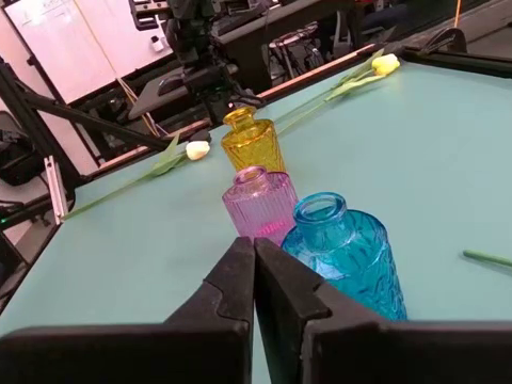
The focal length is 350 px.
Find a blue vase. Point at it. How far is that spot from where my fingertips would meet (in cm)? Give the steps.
Where the fingertips would meet: at (259, 250), depth ≈ 10.9 cm
Blue vase: at (345, 254), depth ≈ 18.5 cm
Ahead = object depth - fingertip depth = 18.5 - 10.9 = 7.6 cm
Right of the fingertips ≈ 5.3 cm
Down from the fingertips ≈ 1.5 cm
Straight-line distance = sqrt(ahead^2 + right^2 + down^2) = sqrt(7.6^2 + 5.3^2 + 1.5^2) = 9.4 cm
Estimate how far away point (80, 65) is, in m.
3.074
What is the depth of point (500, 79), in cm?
44.6
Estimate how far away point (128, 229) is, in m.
0.518
